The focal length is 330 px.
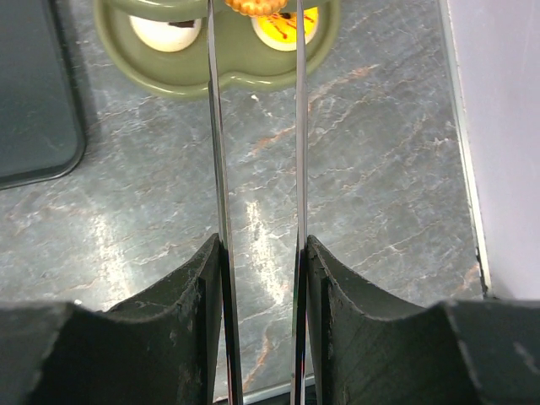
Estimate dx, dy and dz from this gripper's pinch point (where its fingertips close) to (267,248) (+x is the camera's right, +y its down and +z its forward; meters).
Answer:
(0.000, 0.033, 0.222)

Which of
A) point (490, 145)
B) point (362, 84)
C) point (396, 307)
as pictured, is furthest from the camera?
point (490, 145)

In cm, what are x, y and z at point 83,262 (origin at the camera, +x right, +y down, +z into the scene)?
(-19.4, 6.2, 34.5)

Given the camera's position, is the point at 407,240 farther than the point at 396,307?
Yes

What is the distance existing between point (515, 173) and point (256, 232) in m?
0.310

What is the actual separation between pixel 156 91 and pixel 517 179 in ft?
1.363

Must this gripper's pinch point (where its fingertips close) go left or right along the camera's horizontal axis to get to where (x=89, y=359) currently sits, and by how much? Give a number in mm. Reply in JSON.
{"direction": "left", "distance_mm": 20}

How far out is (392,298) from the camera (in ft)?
0.262

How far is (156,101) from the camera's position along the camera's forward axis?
0.346 m

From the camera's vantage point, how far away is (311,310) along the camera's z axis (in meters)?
0.114

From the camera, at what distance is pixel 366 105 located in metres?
0.379

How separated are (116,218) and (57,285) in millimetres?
92

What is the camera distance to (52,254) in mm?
340

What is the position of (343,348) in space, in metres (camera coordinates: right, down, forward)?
(0.016, 0.030, 0.069)

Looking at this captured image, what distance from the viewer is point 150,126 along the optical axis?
34.6 cm

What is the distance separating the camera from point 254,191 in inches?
14.41

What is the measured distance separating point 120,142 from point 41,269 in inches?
6.10

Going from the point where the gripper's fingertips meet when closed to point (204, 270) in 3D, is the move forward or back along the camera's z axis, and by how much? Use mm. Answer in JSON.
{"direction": "back", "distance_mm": 47}

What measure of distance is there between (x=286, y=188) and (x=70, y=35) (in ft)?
0.887

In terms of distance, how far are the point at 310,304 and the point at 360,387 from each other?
5.4 cm

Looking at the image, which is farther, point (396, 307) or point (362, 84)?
point (362, 84)

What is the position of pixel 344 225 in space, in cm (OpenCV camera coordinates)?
(8.8, 2.5, 38.3)

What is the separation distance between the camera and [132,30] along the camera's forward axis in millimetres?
329

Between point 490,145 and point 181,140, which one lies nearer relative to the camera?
point 181,140

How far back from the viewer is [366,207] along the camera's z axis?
38.6cm

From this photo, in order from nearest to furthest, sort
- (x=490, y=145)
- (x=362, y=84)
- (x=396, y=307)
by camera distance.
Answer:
(x=396, y=307) → (x=362, y=84) → (x=490, y=145)

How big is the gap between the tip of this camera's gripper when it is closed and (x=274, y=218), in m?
0.222
